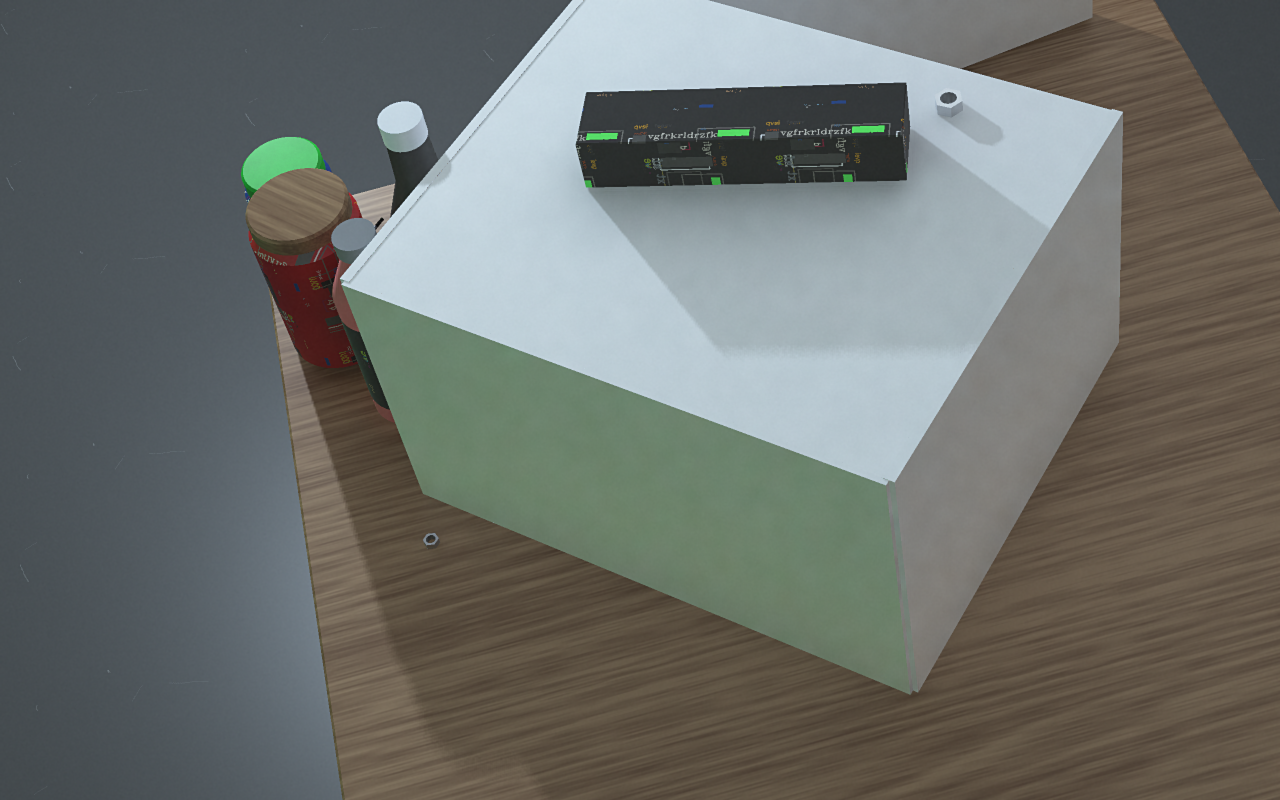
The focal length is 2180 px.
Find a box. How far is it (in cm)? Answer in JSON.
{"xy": [745, 135], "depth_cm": 132.2}
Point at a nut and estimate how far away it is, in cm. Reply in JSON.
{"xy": [950, 107], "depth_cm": 135.3}
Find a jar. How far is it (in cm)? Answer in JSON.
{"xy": [303, 257], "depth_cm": 151.2}
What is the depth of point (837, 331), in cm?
126.4
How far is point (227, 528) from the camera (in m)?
2.399
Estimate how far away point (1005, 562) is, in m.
1.407
